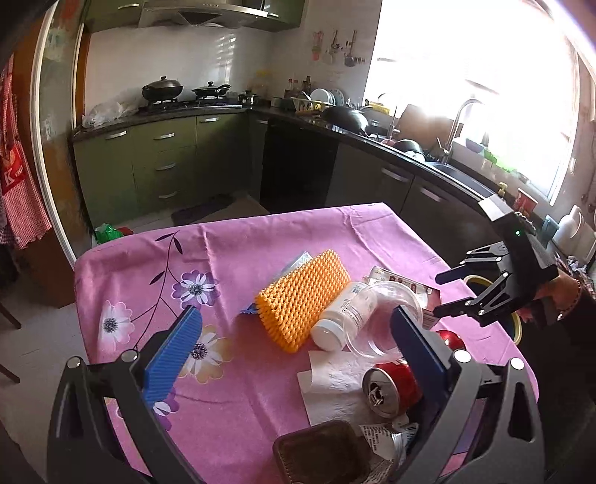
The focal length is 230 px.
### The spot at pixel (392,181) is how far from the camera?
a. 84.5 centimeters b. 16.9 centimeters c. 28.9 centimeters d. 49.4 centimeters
a

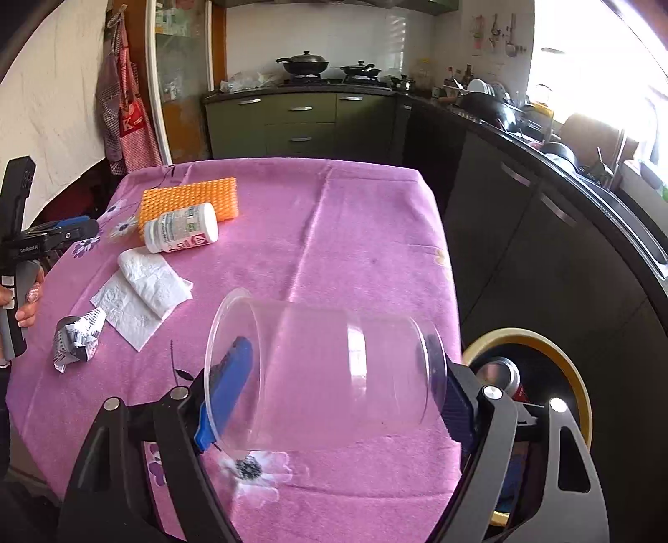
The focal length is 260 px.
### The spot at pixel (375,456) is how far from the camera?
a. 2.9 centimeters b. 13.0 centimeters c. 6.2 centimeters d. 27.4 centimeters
b

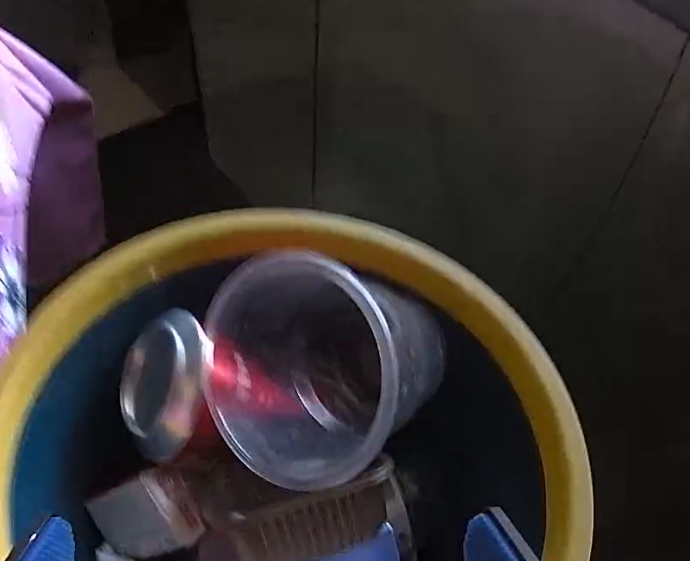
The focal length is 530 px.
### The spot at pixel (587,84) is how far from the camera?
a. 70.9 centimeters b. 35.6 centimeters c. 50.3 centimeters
b

